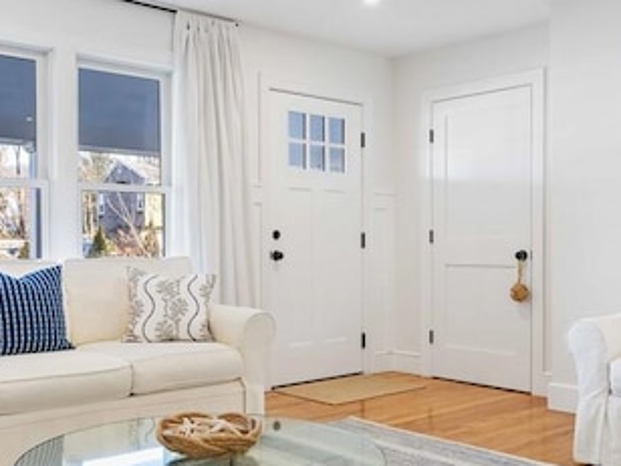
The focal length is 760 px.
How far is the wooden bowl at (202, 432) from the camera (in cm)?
215.8
